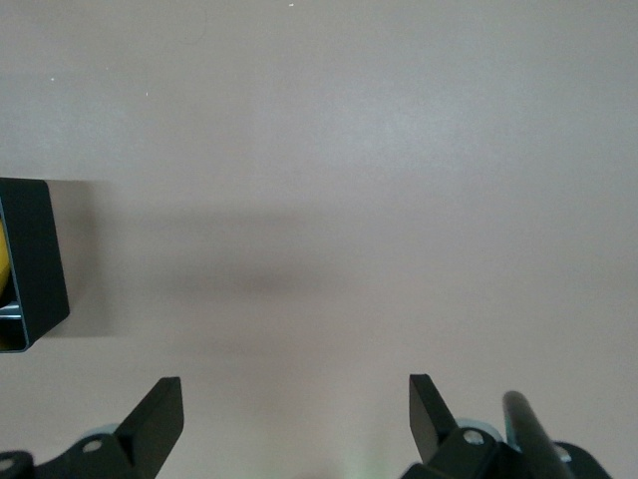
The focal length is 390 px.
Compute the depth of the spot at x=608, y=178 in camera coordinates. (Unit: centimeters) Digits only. 57
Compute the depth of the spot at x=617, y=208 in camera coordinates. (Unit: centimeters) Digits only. 58
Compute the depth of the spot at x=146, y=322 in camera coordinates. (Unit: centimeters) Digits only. 63
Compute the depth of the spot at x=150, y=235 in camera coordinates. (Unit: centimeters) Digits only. 60
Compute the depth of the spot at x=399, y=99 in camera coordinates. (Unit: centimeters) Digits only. 55
